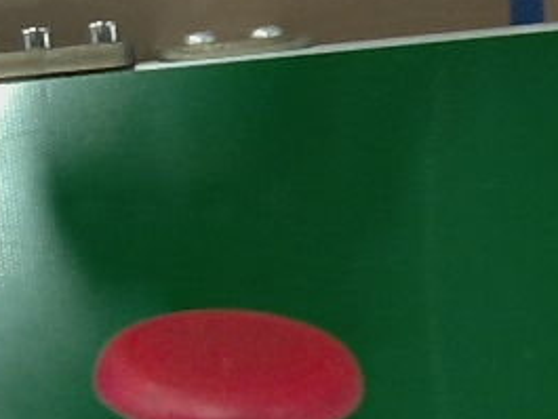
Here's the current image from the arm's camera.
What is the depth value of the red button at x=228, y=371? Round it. It's roughly 0.15 m from the lens.
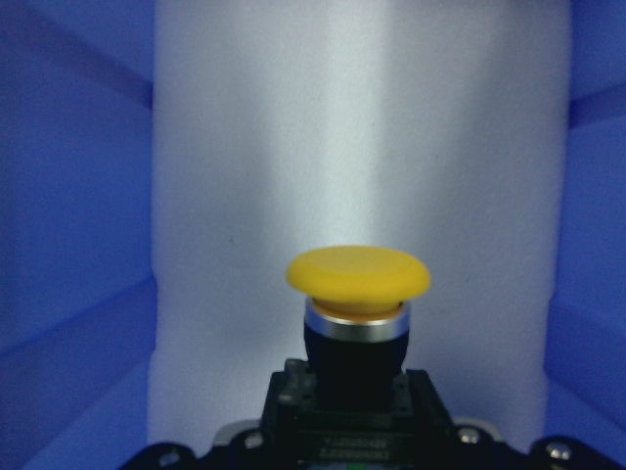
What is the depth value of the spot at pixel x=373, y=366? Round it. It's roughly 0.13 m from the lens.
